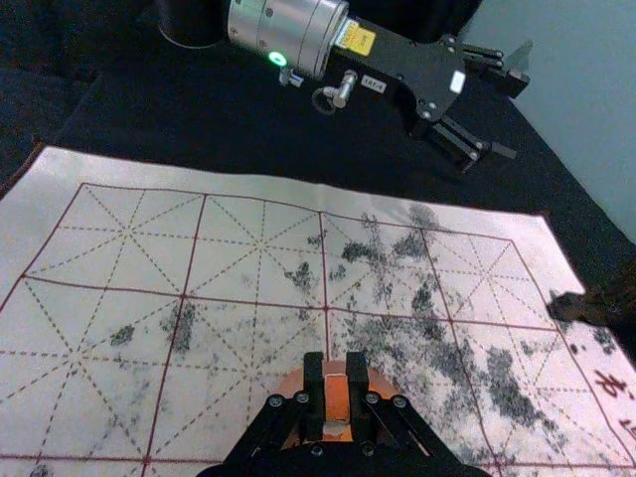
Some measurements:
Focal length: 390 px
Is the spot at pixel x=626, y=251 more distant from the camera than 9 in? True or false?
True
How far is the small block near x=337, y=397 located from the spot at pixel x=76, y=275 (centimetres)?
20.1 cm
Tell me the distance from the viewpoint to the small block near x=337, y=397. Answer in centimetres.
Close to 15.1 cm.
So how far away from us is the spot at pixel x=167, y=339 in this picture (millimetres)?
I'd estimate 240 mm.
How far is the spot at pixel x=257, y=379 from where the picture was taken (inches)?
About 9.3 in from the camera.
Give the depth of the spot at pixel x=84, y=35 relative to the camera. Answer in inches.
About 24.2 in from the camera.
